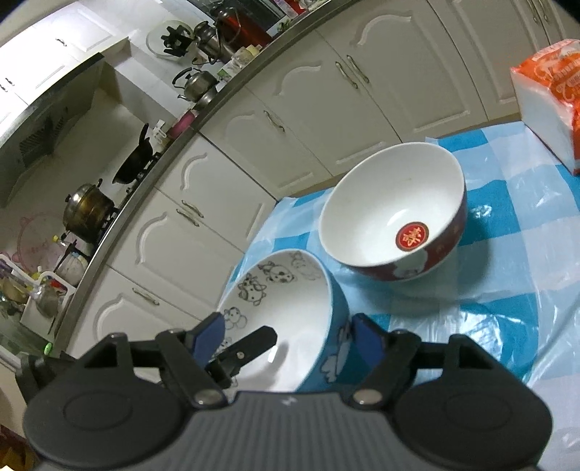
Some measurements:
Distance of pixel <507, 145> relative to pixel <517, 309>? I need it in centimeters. about 14.6 centimetres
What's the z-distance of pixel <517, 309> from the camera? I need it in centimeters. about 10.8 centimetres
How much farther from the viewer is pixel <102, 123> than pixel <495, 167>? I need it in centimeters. about 102.2 centimetres
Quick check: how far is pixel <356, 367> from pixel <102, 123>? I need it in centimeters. about 177.1 centimetres
